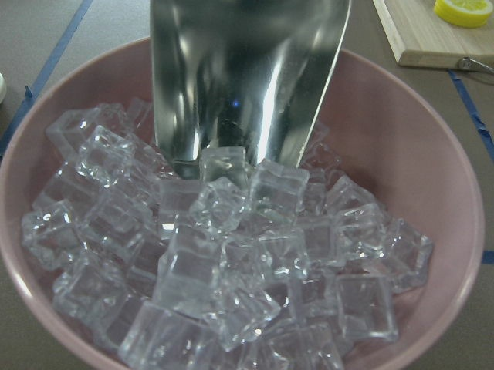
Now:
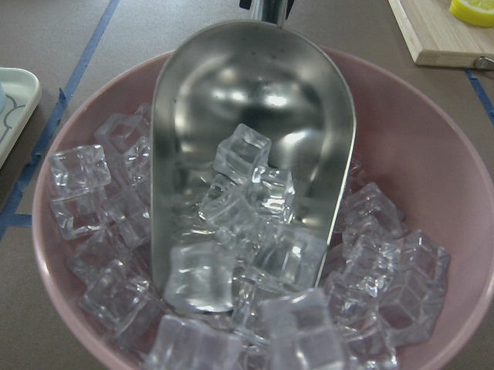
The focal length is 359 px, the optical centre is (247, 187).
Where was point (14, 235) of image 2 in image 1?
out of view
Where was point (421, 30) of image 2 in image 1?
[404, 30]
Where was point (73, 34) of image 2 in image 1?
[45, 29]
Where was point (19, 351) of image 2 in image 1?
out of view
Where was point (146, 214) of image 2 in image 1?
moved
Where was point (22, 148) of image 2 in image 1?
out of view
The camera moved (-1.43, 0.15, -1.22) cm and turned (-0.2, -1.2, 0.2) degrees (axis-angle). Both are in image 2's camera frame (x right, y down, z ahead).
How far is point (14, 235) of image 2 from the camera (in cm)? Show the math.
In image 1: out of view, so can't triangulate
Depth ≈ 24.2 cm
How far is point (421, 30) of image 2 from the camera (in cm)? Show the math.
In image 1: (404, 30)
Lens distortion: small
Without the rotation = (404, 30) rotated by (0.2, 1.2, -0.2) degrees = (413, 26)
Parallax in x = 413 - 421 = -8 px, too small to triangulate
Depth ≈ 39.0 cm
